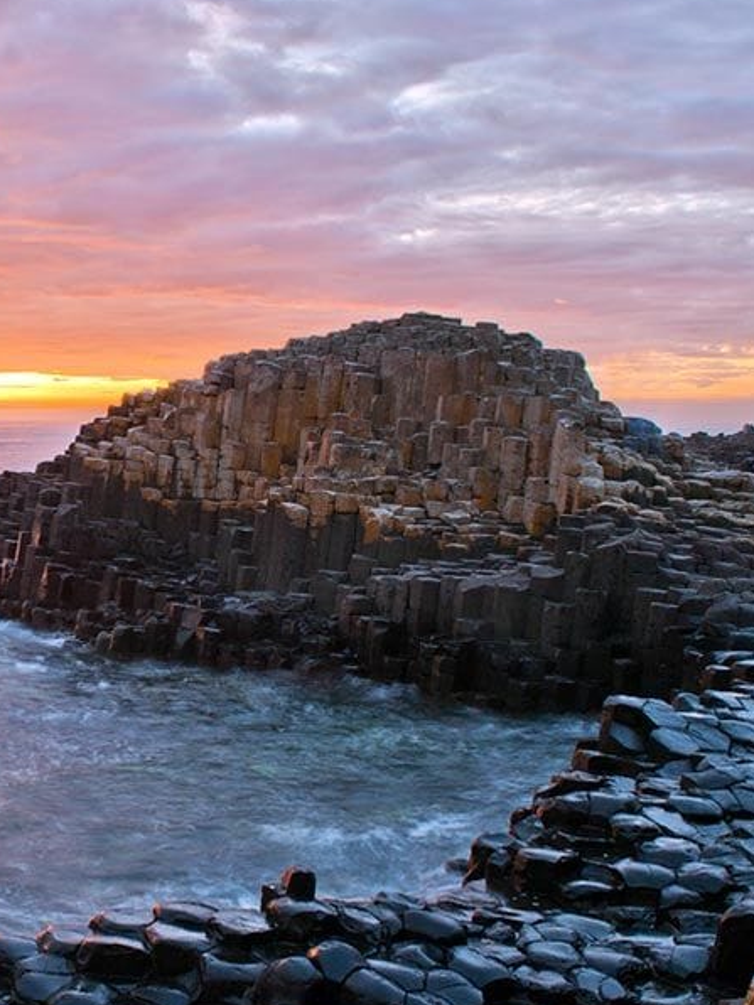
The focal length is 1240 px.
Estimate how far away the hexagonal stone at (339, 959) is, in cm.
729.7
